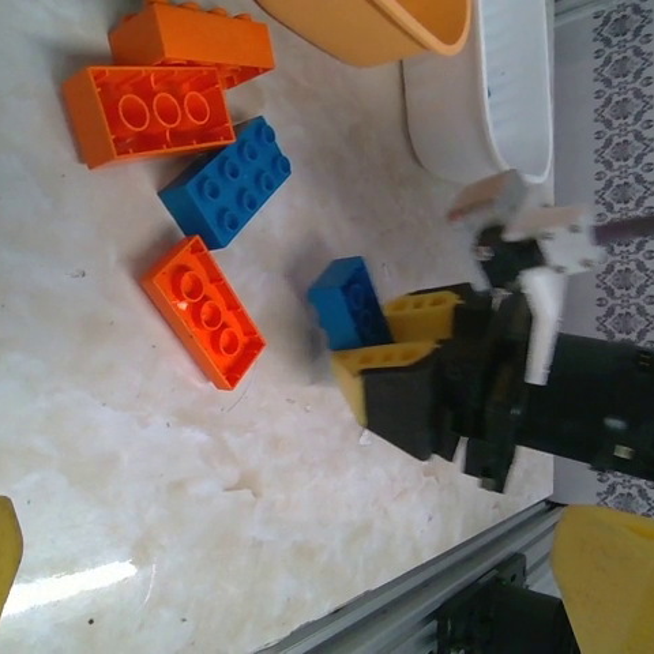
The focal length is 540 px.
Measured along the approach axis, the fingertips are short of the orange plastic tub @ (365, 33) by 25.9 cm.
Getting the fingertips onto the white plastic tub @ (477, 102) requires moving 12.5 cm right, 5.4 cm up and 31.1 cm forward.
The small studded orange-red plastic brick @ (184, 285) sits 15.2 cm from the gripper's fingertips.
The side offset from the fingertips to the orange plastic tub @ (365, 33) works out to 4.2 cm right.
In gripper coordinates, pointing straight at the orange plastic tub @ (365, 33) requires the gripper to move up.
